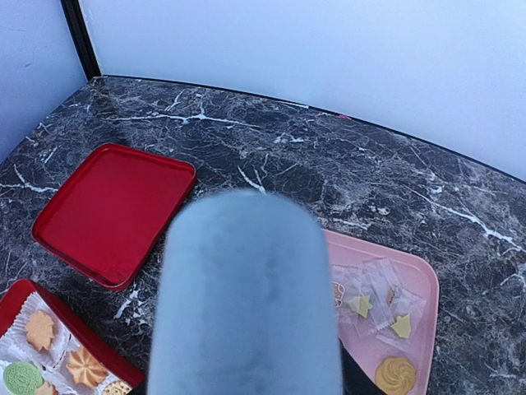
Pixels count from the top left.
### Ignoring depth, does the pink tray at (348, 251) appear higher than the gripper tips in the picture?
Yes.

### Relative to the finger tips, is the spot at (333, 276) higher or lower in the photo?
Higher.

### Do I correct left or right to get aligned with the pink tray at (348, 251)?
Right.

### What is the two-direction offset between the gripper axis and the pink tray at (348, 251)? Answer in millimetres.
Right: 97 millimeters; down: 87 millimeters.

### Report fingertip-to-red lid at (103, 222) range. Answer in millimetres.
289 millimeters.

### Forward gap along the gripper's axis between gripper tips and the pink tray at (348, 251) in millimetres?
171 millimeters.

